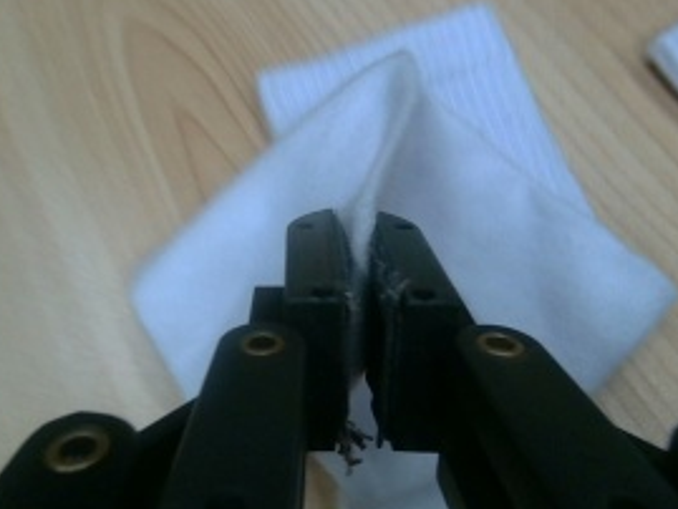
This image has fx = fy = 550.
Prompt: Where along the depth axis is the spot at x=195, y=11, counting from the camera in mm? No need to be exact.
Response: 167

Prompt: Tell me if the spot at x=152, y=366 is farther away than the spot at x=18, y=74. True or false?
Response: False.

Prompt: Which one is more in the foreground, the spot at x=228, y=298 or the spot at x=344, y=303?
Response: spot at x=344, y=303

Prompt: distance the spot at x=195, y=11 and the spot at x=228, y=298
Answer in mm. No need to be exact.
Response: 103

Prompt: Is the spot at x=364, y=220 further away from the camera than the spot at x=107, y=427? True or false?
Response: True.

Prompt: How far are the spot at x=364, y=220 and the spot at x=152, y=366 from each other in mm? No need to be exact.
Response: 66

